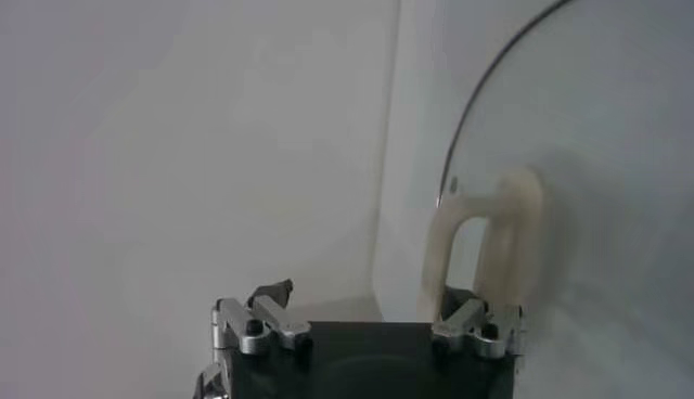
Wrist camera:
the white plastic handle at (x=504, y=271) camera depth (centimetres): 17.4
